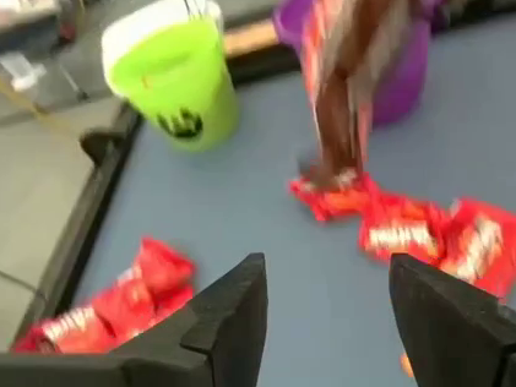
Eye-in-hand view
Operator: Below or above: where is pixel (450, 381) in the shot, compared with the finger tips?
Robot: Below
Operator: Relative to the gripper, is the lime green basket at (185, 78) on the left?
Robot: Yes
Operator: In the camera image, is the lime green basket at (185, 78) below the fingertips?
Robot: No
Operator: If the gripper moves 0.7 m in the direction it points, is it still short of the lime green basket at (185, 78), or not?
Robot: No
